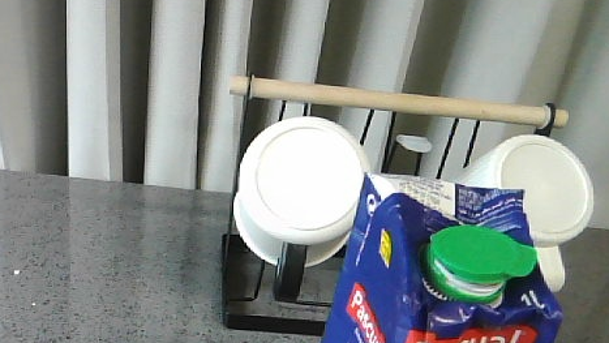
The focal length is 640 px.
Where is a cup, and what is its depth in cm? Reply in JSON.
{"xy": [304, 166], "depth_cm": 41.7}
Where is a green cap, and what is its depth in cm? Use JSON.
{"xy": [472, 260], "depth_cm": 22.3}
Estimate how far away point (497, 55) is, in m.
0.627
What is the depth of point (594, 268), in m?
0.658
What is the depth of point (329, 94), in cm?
46.2
